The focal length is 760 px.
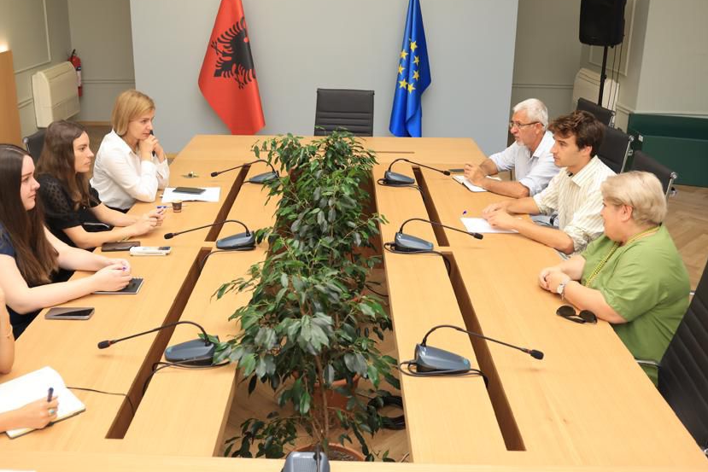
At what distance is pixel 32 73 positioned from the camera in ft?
24.6

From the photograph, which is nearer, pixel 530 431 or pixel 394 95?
pixel 530 431

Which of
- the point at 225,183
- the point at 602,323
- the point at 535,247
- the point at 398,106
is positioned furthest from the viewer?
the point at 398,106

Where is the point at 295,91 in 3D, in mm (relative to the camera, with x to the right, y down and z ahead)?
(-553, -1370, 7199)

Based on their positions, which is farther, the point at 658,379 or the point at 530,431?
the point at 658,379

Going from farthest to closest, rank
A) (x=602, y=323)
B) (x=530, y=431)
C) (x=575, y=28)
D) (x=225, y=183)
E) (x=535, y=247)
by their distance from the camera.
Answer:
(x=575, y=28)
(x=225, y=183)
(x=535, y=247)
(x=602, y=323)
(x=530, y=431)

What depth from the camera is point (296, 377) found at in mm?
2317

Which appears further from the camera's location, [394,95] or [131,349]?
[394,95]

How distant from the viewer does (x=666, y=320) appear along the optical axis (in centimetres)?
271

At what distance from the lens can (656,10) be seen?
21.9 feet

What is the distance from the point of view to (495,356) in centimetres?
240

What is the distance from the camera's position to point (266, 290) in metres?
2.46

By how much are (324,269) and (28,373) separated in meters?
0.91

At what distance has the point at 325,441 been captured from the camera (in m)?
2.31

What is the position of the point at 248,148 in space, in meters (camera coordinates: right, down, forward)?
(-0.71, -0.59, 5.11)

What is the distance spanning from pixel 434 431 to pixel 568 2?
24.0ft

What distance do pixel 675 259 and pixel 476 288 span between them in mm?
683

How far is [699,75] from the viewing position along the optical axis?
270 inches

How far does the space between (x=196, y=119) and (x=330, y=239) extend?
4898mm

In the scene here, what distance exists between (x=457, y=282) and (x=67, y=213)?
5.61 ft

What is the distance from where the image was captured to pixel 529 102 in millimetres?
4238

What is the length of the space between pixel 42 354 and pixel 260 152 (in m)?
2.78

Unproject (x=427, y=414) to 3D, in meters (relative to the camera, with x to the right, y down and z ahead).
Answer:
(0.20, 0.48, 2.10)
